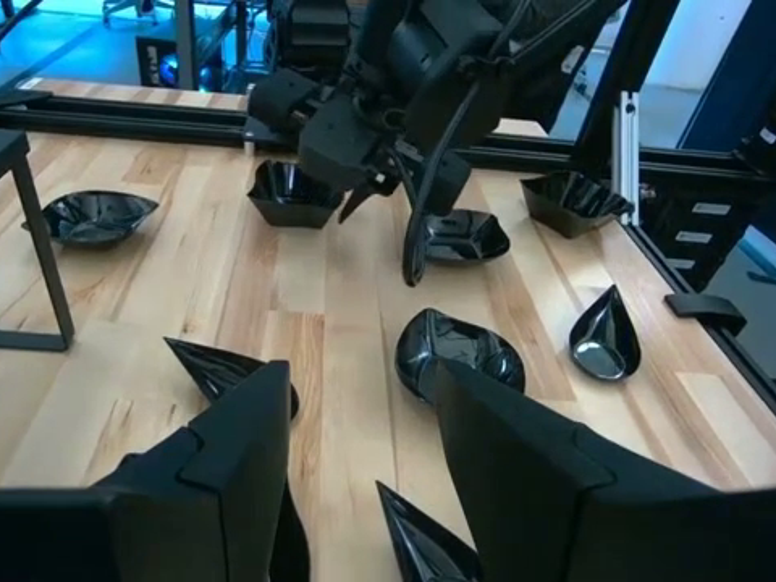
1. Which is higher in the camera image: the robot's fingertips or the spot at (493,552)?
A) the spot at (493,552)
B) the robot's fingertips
B) the robot's fingertips
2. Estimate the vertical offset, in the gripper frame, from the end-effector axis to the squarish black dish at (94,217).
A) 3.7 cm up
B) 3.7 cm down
B) 3.7 cm down
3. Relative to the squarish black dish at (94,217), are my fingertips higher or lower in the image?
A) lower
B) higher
A) lower
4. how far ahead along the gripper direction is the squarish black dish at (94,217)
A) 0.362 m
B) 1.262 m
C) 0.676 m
A) 0.362 m
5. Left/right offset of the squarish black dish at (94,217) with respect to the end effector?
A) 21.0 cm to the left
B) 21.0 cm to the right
A) 21.0 cm to the left
